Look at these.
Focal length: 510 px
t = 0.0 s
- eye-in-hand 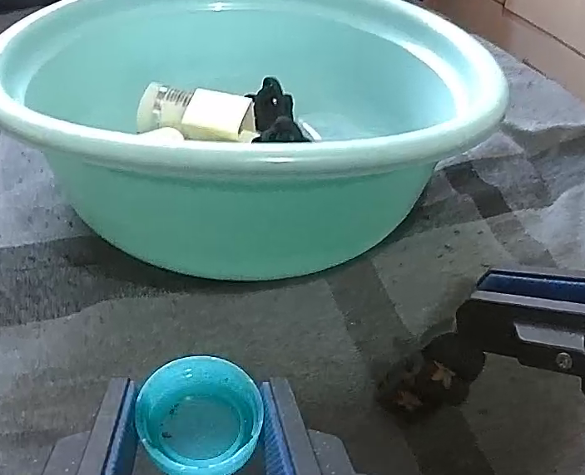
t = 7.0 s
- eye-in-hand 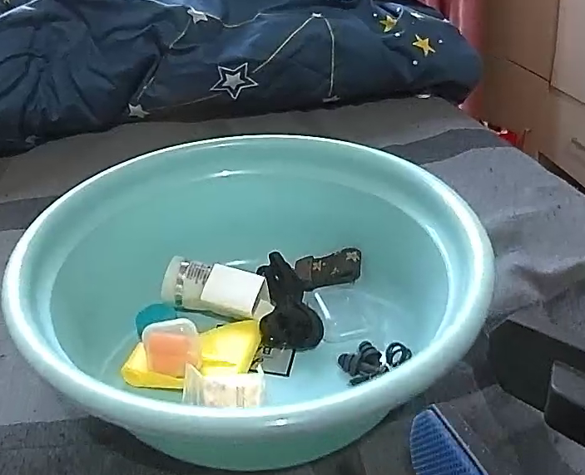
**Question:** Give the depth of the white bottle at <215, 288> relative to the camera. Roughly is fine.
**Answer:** ~34 cm

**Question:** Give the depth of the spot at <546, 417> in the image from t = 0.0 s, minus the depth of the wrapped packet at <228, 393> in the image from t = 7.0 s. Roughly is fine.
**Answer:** -7 cm

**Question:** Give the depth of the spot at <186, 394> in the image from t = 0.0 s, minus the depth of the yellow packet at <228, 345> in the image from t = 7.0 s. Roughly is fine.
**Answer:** -20 cm

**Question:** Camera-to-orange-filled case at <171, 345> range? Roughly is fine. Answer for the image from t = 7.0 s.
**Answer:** ~29 cm

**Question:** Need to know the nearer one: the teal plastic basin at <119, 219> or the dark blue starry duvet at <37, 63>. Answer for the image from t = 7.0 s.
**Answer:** the teal plastic basin

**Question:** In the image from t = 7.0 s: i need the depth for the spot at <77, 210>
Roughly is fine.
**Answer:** ~32 cm

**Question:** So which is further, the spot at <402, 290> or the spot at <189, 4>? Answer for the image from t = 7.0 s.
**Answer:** the spot at <189, 4>

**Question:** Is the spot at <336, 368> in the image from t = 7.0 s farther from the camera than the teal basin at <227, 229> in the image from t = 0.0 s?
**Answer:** yes

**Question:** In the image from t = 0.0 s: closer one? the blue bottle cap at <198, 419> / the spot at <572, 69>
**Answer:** the blue bottle cap at <198, 419>

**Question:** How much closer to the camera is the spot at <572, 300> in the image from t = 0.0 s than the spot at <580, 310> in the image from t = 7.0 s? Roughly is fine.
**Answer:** 21 cm

